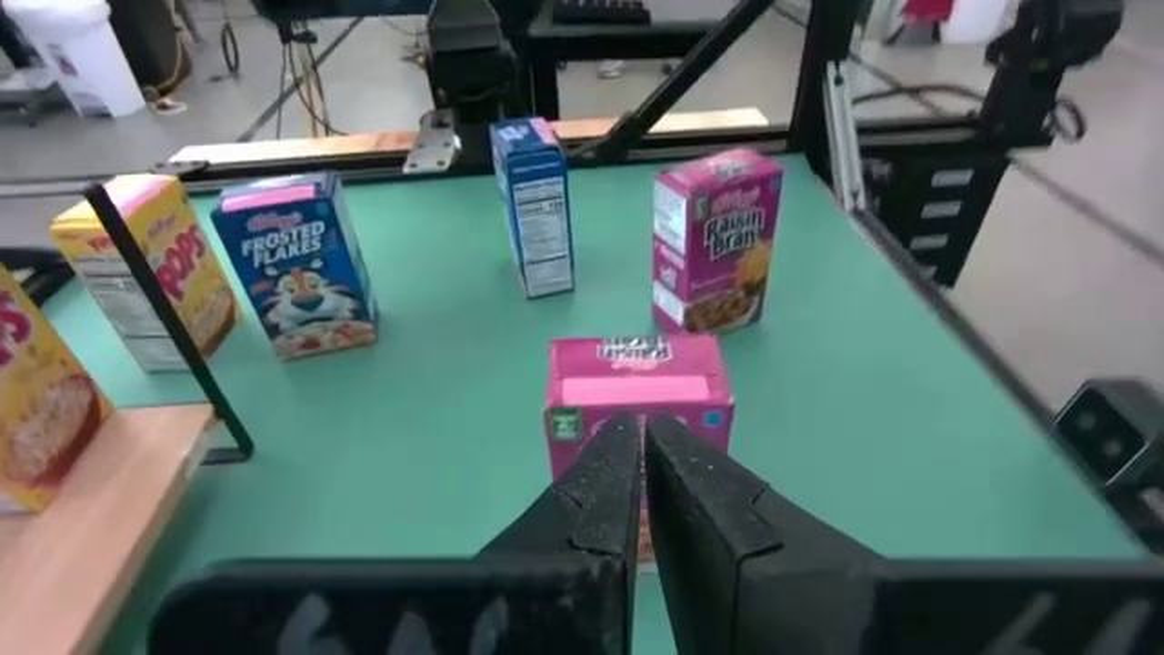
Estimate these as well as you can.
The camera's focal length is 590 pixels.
**How much is the width of the blue box located at [528, 151] (centimetres)? Tell me briefly.**
The blue box located at [528, 151]: about 4.5 cm.

**If you measured the blue box located at [528, 151] with a tape, what would you get along its longest side (centimetres)? Tell me briefly.**
13.3 cm, roughly.

**What distance is the blue box located at [528, 151] from the camera at (centimetres)? Tell me briefly.**
Roughly 40.7 cm from the viewpoint.

**At what distance from the camera does the pink Raisin Bran box located at [717, 193] appear (centimetres)? Answer in a sentence.**
The pink Raisin Bran box located at [717, 193] sits about 36.1 cm away.

**Range to the yellow cereal box located at [55, 406] (centimetres)? Tell me briefly.**
Around 29.5 cm.

